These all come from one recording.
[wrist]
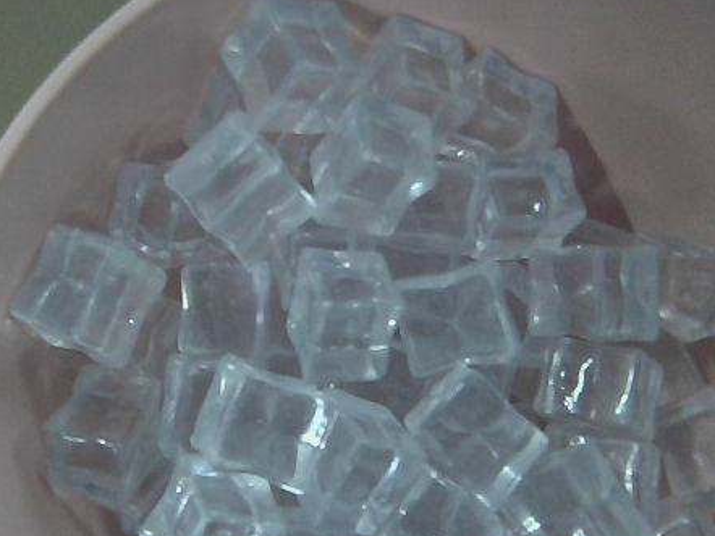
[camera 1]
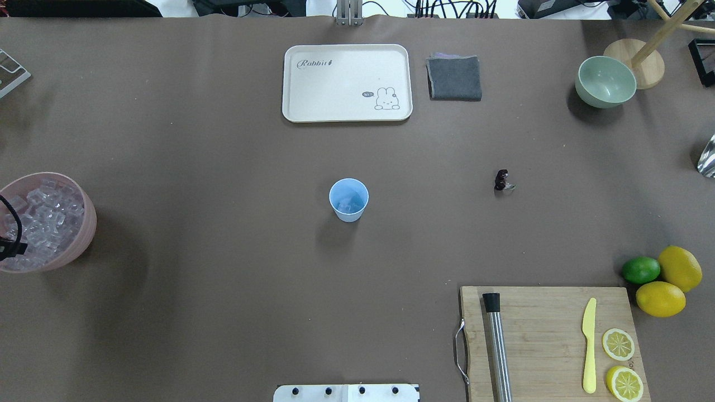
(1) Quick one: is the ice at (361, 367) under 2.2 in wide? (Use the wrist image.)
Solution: Yes.
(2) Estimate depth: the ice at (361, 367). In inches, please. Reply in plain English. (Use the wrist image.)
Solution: 6.6 in.
